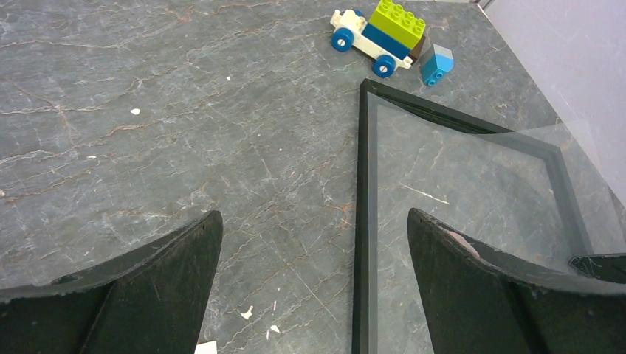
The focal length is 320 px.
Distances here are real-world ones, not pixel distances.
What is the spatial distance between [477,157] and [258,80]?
11.83 inches

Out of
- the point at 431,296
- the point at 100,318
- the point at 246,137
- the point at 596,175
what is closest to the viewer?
the point at 100,318

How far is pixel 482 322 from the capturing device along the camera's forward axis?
81 millimetres

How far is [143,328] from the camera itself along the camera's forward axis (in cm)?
8.1

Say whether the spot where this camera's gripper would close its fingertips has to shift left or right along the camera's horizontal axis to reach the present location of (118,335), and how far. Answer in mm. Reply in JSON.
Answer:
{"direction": "left", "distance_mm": 43}

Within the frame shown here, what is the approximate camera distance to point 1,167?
233 mm

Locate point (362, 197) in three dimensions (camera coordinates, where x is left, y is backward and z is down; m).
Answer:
(-0.045, -0.328, 0.020)

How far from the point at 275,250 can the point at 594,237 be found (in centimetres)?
46.0

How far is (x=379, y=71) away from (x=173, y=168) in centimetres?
28.3

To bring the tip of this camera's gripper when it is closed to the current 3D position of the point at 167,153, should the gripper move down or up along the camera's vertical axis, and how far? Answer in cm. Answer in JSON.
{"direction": "up", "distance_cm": 4.0}

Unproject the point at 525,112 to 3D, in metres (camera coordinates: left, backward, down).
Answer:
(-0.340, -0.519, -0.107)

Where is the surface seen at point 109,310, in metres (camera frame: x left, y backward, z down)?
(0.045, -0.068, 0.029)

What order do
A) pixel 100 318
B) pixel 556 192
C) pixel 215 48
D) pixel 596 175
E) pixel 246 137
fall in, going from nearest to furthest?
pixel 100 318 < pixel 246 137 < pixel 215 48 < pixel 556 192 < pixel 596 175

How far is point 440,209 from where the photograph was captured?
0.366 metres

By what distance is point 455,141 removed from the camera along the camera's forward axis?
1.394ft

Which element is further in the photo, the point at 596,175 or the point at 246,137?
the point at 596,175

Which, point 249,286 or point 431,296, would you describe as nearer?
point 431,296

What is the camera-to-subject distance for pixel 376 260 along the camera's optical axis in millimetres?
309

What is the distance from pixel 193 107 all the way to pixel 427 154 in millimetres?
275

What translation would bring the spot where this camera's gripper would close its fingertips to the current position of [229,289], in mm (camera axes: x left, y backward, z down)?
(69, -104, 70)

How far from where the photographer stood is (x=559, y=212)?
1.450ft

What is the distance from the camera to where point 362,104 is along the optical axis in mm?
383

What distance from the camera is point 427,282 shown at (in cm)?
12.2

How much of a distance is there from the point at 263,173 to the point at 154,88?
5.19 inches

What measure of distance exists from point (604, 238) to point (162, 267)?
588mm

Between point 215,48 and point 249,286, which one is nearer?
point 249,286

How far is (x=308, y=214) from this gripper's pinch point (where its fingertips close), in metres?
0.156
